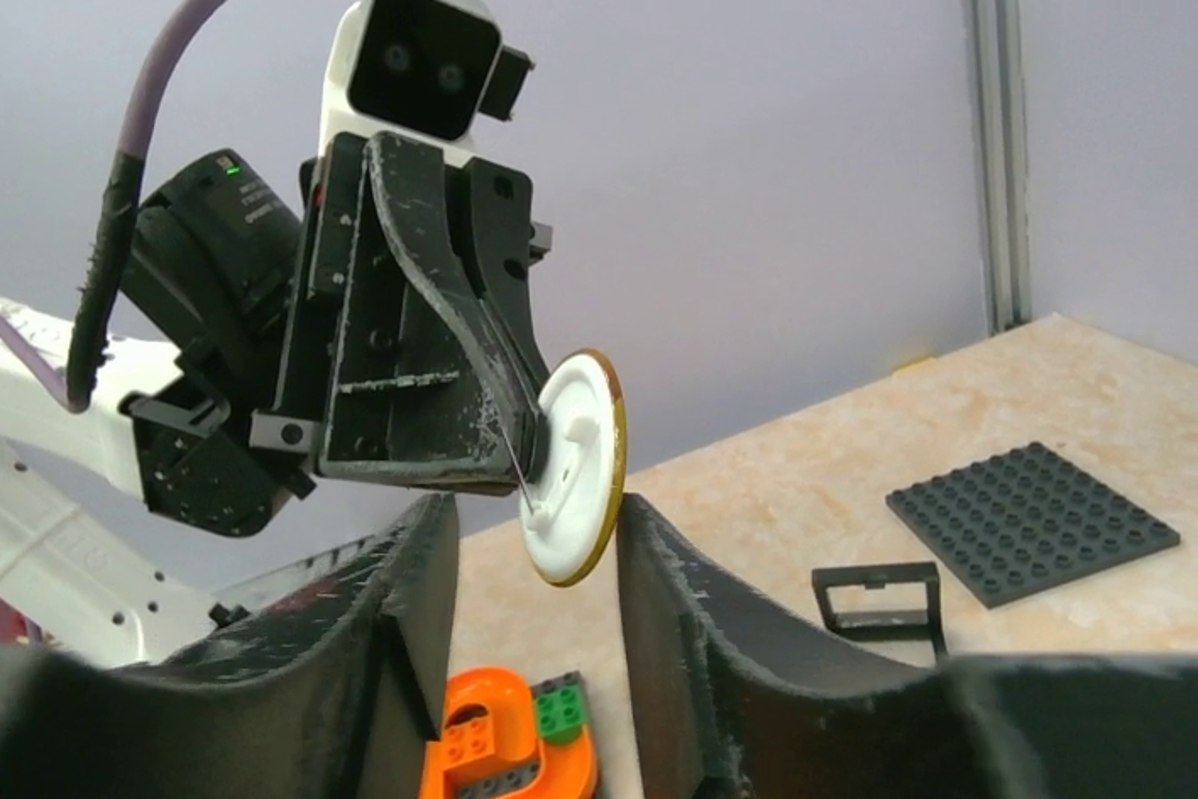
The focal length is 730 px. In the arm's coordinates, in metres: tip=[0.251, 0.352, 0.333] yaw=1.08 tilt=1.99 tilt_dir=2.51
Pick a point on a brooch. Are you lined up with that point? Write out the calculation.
Brooch: at (576, 469)
Where the gripper would land if it went straight down: (532, 512)
Offset right in the image ≈ 0.013 m
Offset up in the image ≈ -0.016 m (as if seen from straight overhead; perspective puts the point's pixel above the landing spot)
Image right, in the arm's axes = (cos(yaw), sin(yaw)) = (cos(1.08), sin(1.08)) = (0.471, 0.882)
Image up, in the arm's axes = (-sin(yaw), cos(yaw)) = (-0.882, 0.471)
Move = offset right · image right + offset up · image up = 0.013 · (0.471, 0.882) + (-0.016) · (-0.882, 0.471) = (0.020, 0.004) m
New position = tip + move = (0.251, 0.352) + (0.020, 0.004) = (0.271, 0.356) m
Length of the move = √(0.020² + 0.004²) = 0.02040 m
Lined up (within 0.02 m)? 0.02040 ≥ 0.02, so no
